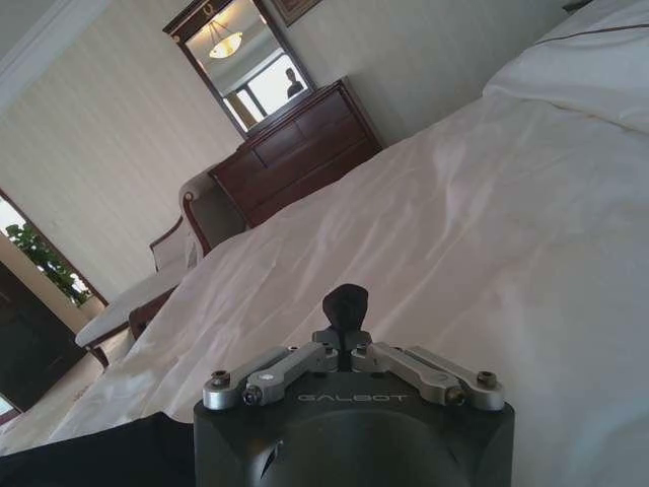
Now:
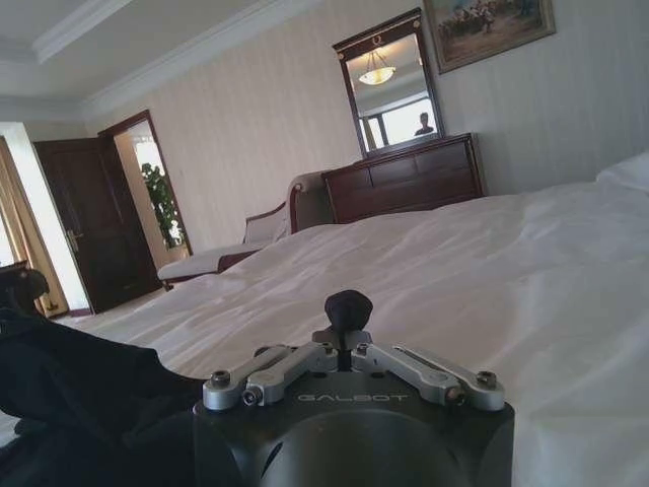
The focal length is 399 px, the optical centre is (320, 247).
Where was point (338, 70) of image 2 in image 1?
[180, 55]
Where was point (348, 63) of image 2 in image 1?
[188, 43]
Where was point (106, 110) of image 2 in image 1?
out of view
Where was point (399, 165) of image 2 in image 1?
[283, 136]
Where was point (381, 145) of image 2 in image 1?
[260, 117]
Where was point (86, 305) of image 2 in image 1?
[9, 408]
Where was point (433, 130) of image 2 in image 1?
[303, 87]
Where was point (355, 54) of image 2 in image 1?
[192, 31]
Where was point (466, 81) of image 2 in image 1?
[317, 26]
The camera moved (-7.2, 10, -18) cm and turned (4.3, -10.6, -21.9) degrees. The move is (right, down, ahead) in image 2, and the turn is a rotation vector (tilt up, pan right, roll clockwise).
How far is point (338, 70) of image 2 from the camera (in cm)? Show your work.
Match in image 1: (180, 55)
Lens distortion: small
With the camera's turn undone = (180, 55) rotated by (-4.3, 10.6, 21.9) degrees = (330, 73)
Shift in x = 330 − 338 = -8 px, too small to triangulate
Depth by eye ≈ 337.6 cm
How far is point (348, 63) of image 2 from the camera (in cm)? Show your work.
Match in image 1: (188, 43)
Lens distortion: small
With the camera's turn undone = (188, 43) rotated by (-4.3, 10.6, 21.9) degrees = (341, 65)
Shift in x = 341 − 348 = -7 px, too small to triangulate
Depth by eye ≈ 328.6 cm
